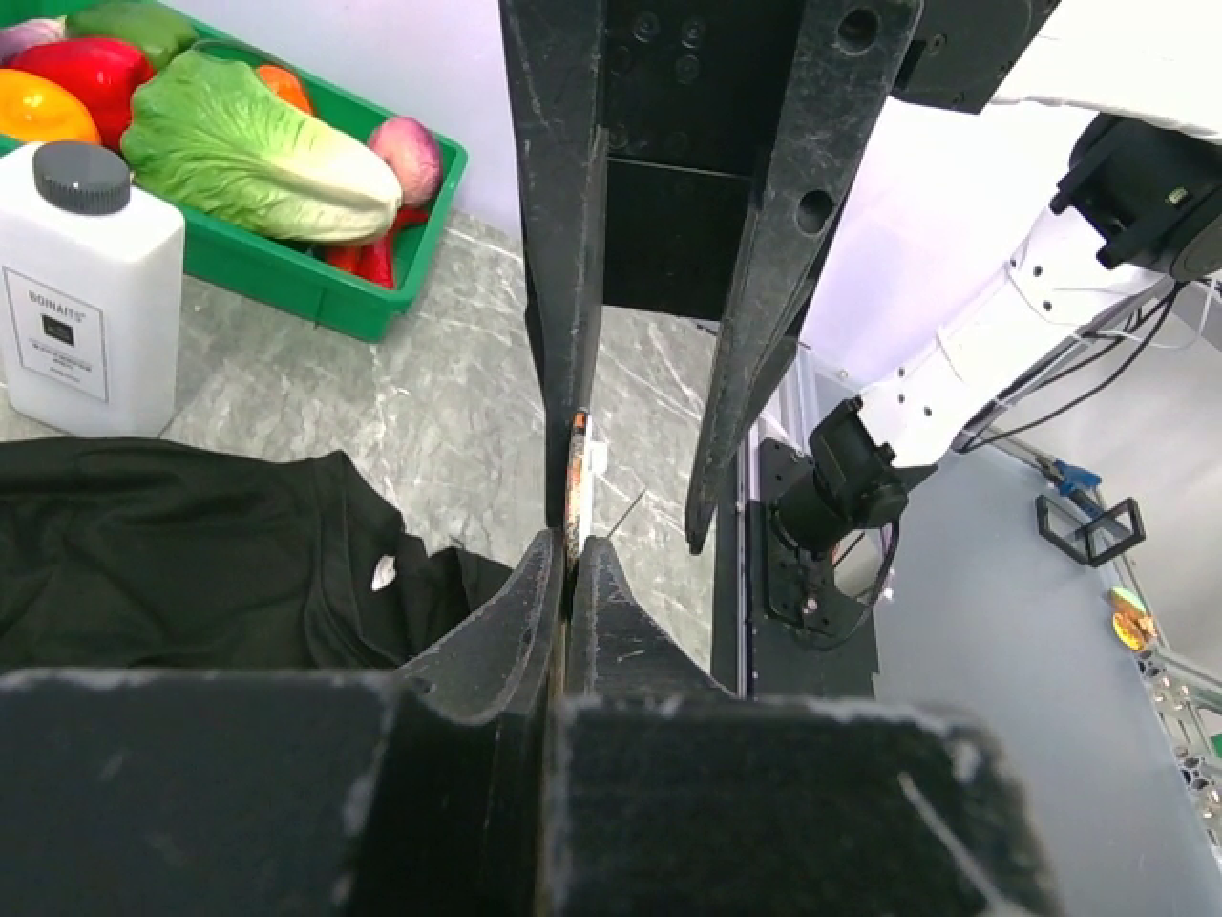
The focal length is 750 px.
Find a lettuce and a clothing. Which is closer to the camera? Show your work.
Lettuce: pixel (214, 142), depth ≈ 49.6 cm
Clothing: pixel (149, 553), depth ≈ 41.2 cm
Depths: 41.2 < 49.6
Closer to the camera: clothing
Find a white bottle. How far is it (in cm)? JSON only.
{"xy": [90, 247], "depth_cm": 33.2}
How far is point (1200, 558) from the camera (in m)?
1.12
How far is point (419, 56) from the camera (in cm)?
68.2
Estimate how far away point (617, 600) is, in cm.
10.6
